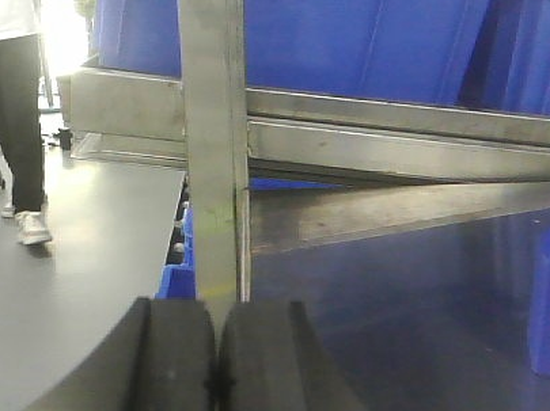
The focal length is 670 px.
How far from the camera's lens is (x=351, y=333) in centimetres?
43.7

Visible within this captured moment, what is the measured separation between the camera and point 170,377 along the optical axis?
3.64 inches

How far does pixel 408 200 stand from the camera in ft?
2.261

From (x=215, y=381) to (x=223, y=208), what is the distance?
60.4 centimetres

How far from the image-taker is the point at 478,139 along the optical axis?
2.505 feet

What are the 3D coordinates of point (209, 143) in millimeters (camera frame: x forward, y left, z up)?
(675, 66, 63)

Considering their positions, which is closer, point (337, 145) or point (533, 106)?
point (337, 145)

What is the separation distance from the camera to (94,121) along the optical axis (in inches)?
27.98

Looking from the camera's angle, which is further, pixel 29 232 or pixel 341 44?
pixel 29 232

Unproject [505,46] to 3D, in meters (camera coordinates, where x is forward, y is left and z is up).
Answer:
(0.818, -0.266, 0.186)

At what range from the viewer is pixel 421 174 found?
2.409 feet

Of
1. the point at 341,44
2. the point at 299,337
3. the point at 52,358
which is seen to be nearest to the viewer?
the point at 299,337

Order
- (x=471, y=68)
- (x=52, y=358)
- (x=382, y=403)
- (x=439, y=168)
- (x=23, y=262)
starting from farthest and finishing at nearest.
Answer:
(x=23, y=262)
(x=52, y=358)
(x=471, y=68)
(x=439, y=168)
(x=382, y=403)

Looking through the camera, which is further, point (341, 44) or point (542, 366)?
point (341, 44)

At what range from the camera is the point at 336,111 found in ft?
2.424

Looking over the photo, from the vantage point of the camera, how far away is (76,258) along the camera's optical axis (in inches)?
88.07

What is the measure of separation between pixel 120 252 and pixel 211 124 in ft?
5.573

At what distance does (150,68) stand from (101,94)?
0.067 m

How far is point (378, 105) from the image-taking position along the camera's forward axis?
2.464 feet

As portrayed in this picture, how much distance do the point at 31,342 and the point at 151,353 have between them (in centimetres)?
178.3

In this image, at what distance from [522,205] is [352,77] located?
0.249 m

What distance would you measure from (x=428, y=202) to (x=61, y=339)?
1326mm

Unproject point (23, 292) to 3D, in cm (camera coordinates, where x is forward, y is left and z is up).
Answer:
(200.4, 77.0, -26.9)
